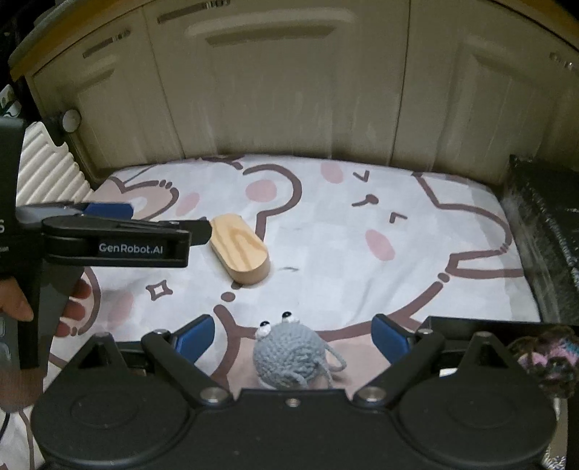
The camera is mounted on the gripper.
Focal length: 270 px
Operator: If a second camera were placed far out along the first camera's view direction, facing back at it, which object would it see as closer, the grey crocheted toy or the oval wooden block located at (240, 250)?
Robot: the oval wooden block
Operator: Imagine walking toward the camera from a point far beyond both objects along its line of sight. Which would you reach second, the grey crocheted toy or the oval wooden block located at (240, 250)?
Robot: the grey crocheted toy
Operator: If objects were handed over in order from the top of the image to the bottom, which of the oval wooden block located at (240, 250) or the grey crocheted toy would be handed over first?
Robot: the oval wooden block
